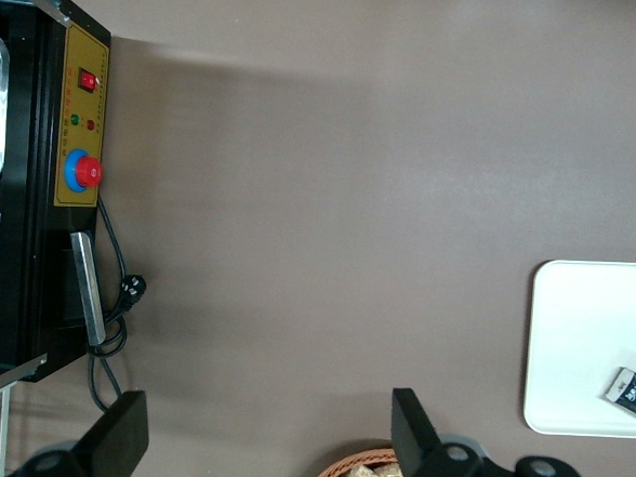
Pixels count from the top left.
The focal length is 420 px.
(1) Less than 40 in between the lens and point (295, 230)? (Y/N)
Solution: Y.
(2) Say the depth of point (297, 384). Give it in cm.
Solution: 59.5 cm.
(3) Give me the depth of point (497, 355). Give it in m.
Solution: 0.587 m.
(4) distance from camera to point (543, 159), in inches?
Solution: 22.5 in.
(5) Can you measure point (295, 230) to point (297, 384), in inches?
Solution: 8.6 in.
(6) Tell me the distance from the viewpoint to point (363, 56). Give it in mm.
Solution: 569 mm.
